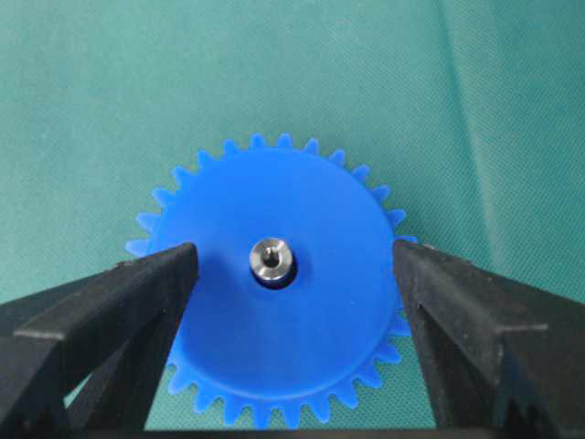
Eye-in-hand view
How far is the spot at (264,118) from me, looking through this camera? -> About 0.218 metres
depth of the gear at (274,338) -> About 0.161 metres
Say which is nearer to the lens: the shaft at (271,259) or the spot at (451,69). -> The shaft at (271,259)
the spot at (573,334) vs the spot at (402,69), which is further away -> The spot at (402,69)
Say the depth of the spot at (264,369). -> About 0.159 metres
Checking: how far is the spot at (158,100) from my camera right now? -> About 0.219 metres
Give the 3D distance separating the spot at (573,334) and the gear at (274,338). -> About 0.087 metres
Give me the range from the camera to the spot at (280,109). -> About 0.219 metres
